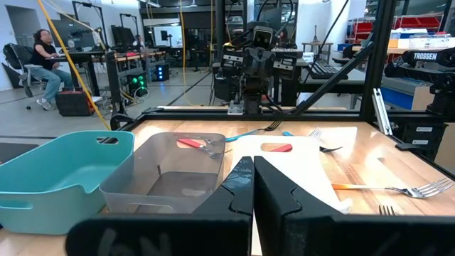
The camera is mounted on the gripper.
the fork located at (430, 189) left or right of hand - right
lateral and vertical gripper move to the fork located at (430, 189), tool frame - right: 32.7 cm, down: 16.9 cm
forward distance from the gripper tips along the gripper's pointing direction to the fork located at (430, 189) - 23.1 cm
